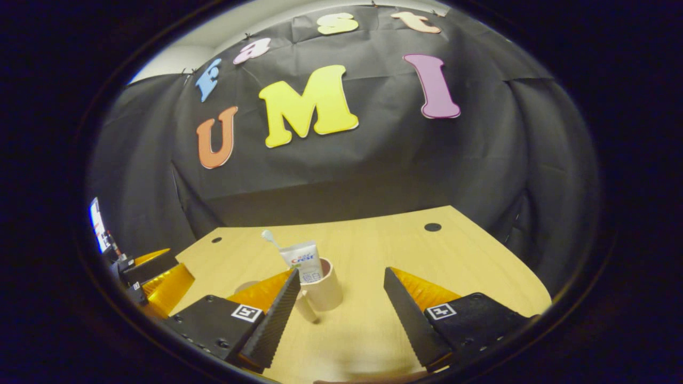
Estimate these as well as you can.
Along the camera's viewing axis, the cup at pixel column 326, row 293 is 221 mm out.
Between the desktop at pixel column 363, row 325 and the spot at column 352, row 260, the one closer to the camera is the desktop at pixel column 363, row 325.
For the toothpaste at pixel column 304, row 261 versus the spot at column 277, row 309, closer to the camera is the spot at column 277, row 309.
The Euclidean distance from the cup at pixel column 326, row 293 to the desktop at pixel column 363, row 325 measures 92 mm.
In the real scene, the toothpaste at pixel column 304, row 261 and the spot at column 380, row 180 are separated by 438 mm, point to point.
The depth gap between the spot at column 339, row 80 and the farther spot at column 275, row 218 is 188 mm.
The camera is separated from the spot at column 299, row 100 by 523 mm.
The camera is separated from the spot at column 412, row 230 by 476 mm.
